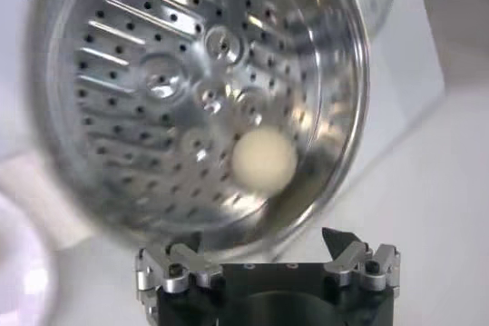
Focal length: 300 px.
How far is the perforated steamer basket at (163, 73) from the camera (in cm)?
27.0
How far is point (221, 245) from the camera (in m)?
0.29
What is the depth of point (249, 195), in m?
0.34
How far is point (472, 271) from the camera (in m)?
0.48
